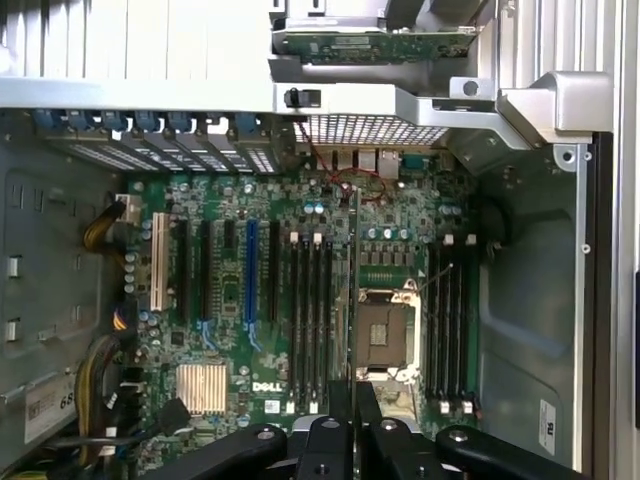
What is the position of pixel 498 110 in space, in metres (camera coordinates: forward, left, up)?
(0.226, -0.104, 0.078)

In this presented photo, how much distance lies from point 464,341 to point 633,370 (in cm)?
18.0

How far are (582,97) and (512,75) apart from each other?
0.655 feet

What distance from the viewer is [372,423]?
102mm

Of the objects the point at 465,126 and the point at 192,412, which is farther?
the point at 192,412

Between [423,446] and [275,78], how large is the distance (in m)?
0.358

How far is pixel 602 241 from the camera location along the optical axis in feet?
0.689

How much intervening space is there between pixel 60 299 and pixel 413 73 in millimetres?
356

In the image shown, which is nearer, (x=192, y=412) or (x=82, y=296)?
(x=82, y=296)

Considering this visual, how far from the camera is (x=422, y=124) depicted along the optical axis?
0.226m

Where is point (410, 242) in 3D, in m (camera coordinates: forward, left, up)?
(0.361, -0.084, 0.002)

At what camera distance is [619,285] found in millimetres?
382

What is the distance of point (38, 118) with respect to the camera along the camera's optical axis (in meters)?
0.238

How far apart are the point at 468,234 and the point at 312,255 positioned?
0.143 m

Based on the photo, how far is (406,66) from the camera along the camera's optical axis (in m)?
0.374

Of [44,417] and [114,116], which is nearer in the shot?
[114,116]

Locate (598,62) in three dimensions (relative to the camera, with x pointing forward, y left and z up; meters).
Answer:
(0.386, -0.277, 0.181)

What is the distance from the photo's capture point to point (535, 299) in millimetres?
268

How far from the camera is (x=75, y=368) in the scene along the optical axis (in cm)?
29.9

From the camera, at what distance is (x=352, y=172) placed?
360 millimetres

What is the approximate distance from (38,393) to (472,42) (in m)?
0.406

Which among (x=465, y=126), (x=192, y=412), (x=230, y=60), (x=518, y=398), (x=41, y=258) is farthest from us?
(x=230, y=60)

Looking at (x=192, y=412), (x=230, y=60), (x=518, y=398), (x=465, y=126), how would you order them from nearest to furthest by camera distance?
(x=465, y=126)
(x=518, y=398)
(x=192, y=412)
(x=230, y=60)
